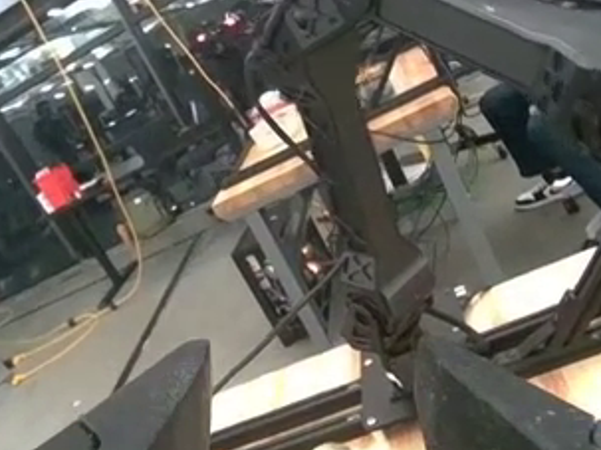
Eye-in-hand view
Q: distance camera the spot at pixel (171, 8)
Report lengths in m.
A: It's roughly 4.178m from the lens.
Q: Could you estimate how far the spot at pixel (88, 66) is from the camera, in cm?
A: 432.0cm, roughly.
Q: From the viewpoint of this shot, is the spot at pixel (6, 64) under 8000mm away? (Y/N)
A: Y.
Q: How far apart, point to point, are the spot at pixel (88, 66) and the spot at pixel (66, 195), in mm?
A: Best guess: 889mm.
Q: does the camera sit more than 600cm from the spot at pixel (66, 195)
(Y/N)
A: N.
